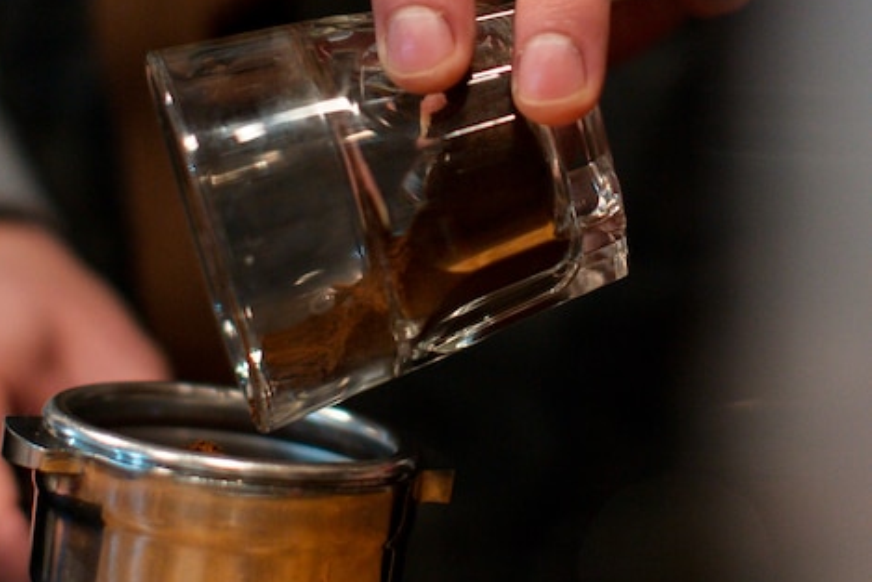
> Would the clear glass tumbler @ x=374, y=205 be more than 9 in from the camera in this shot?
yes
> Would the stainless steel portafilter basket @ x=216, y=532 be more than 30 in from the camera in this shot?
no
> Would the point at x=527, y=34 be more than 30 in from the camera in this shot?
no
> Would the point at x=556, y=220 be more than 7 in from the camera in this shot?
yes
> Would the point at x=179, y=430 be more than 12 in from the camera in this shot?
yes
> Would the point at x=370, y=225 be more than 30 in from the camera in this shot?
no
